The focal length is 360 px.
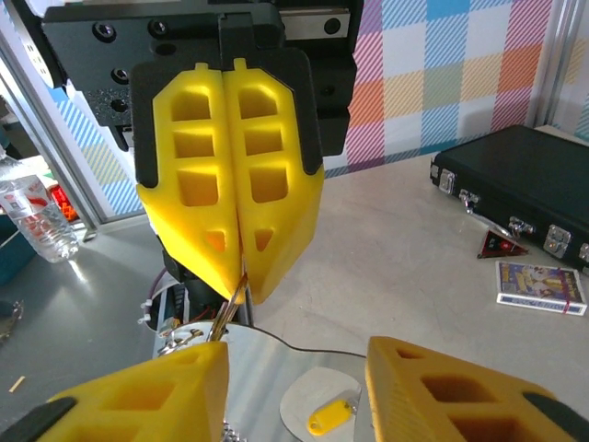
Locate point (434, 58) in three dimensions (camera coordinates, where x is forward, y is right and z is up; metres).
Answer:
(0.723, 0.291, 0.330)

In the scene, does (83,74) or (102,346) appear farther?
(102,346)

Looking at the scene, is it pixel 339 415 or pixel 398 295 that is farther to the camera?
pixel 398 295

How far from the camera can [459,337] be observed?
1.374 ft

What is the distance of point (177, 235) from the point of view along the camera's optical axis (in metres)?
0.093

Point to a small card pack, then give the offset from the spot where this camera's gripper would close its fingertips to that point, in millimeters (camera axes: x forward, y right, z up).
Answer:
[541, 285], offset (341, 303, -42)

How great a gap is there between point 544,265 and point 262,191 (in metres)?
0.515

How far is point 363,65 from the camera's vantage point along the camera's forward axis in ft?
2.301

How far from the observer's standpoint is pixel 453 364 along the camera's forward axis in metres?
0.074

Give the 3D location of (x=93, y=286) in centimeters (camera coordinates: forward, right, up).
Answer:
(60.1, -32.9, -10.8)

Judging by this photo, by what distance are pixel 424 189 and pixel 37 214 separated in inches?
27.12

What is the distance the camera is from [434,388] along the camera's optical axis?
0.072m

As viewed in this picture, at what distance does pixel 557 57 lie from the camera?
2.473 ft

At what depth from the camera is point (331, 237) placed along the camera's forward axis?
60.5 cm

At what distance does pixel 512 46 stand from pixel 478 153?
1.027 ft

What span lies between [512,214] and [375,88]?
36.8cm

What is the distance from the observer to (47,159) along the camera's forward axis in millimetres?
661

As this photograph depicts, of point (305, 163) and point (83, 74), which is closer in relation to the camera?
point (305, 163)
